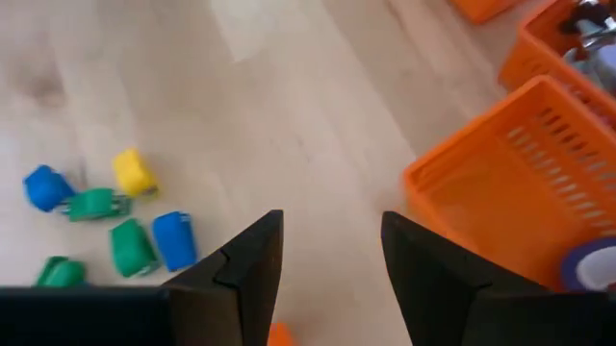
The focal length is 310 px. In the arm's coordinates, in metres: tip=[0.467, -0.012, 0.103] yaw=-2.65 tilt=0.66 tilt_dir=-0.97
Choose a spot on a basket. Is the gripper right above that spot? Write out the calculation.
Basket: at (500, 208)
Where the gripper would land: (334, 247)
Gap right in the image ≈ 0.118 m
Gap up in the image ≈ 0.028 m
Image right, in the arm's axes = (cos(yaw), sin(yaw)) = (cos(-2.65), sin(-2.65)) = (-0.882, -0.472)
Image up, in the arm's axes = (-sin(yaw), cos(yaw)) = (0.472, -0.882)
Move = gap right · image right + gap up · image up = 0.118 · (-0.882, -0.472) + 0.028 · (0.472, -0.882) = (-0.091, -0.080) m
Target = tip + move = (0.467, -0.012) + (-0.091, -0.080) = (0.376, -0.092) m
Length of the move = √((-0.091)² + (-0.080)²) = 0.121 m
Lined up (within 0.02 m)? 0.121 ≥ 0.02, so no
